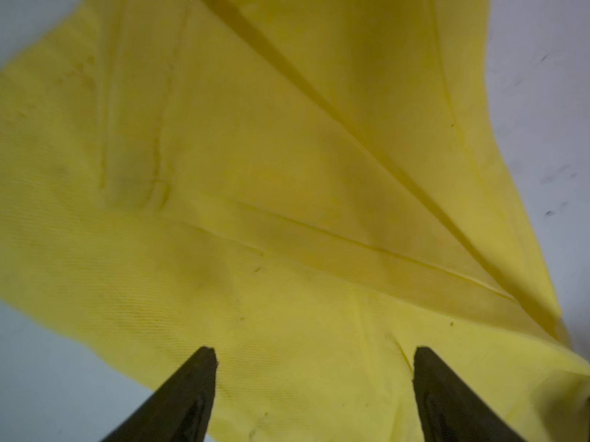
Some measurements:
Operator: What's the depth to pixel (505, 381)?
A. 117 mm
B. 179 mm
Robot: B.
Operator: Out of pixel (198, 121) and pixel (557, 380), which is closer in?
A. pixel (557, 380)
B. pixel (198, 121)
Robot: B.
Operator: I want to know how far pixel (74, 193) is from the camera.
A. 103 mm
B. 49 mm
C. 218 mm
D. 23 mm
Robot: A.
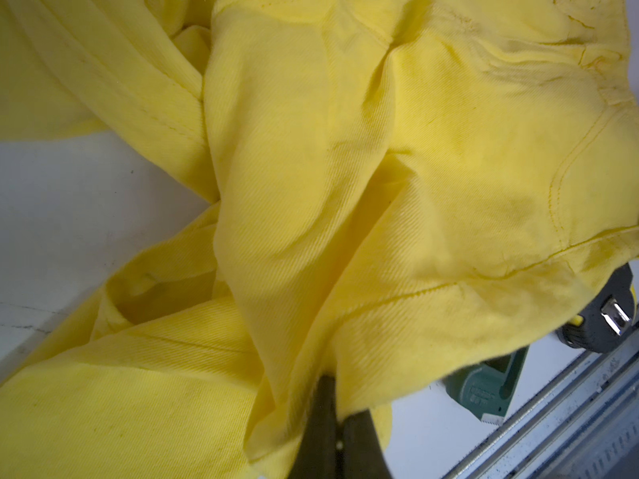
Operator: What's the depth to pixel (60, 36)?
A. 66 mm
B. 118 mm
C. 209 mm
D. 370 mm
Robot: B.
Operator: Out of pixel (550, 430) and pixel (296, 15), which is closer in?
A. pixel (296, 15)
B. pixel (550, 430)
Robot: A.
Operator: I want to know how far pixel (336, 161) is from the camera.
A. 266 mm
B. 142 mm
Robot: B.
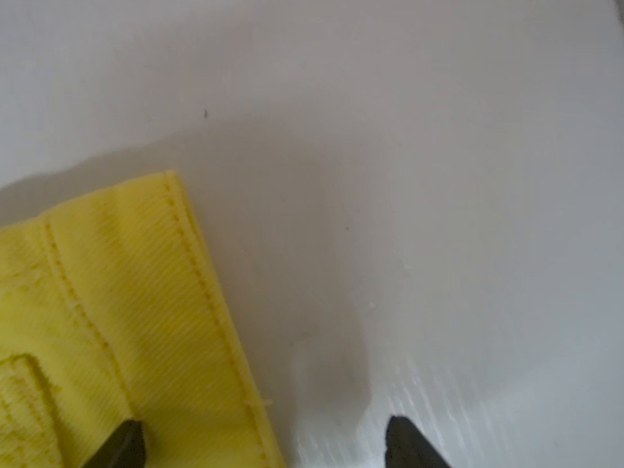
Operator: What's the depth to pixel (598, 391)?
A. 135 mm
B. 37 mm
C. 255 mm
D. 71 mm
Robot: A.
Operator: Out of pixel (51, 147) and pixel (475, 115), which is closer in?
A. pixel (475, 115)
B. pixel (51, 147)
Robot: B.
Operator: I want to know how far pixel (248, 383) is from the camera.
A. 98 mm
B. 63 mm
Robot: A.
